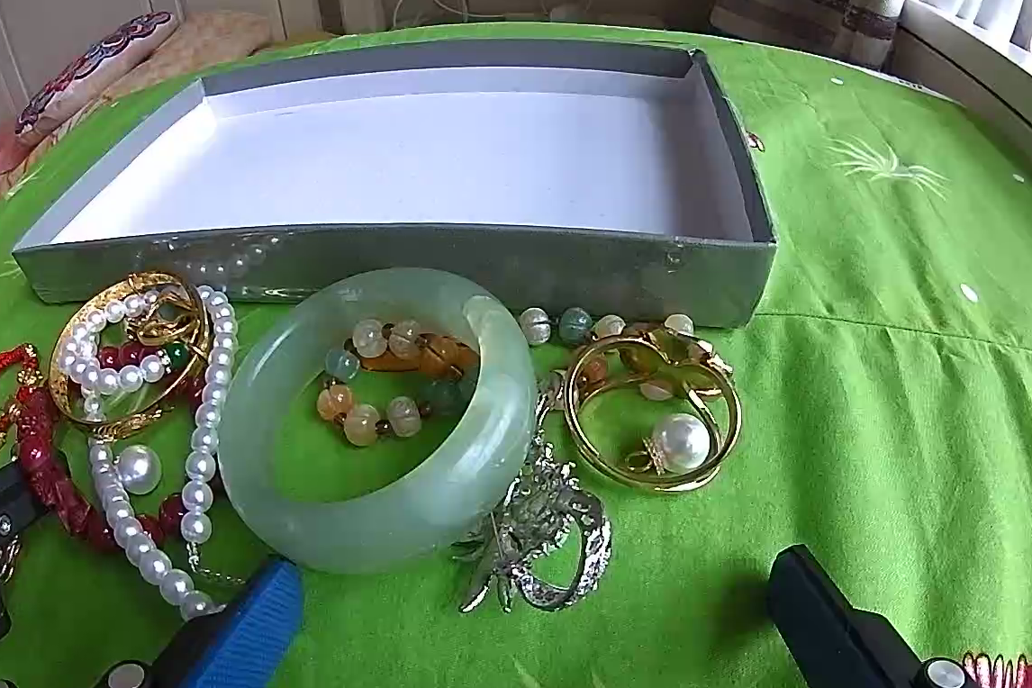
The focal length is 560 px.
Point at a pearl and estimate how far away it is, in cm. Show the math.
Location: (681, 441)
Edge pixels: (648, 443), (710, 443)
Span in pixels = 710 − 648 = 62 px
True span ≈ 1.5 cm
Depth = focal length × true span ÷ span in pixels = 560 × 1.5 ÷ 62 = 13.5 cm
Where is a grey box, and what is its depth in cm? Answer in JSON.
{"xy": [556, 173], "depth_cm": 20.6}
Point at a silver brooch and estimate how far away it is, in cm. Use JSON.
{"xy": [546, 502], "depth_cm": 11.2}
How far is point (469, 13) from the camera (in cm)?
84.8
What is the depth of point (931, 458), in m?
0.13
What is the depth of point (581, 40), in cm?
23.8
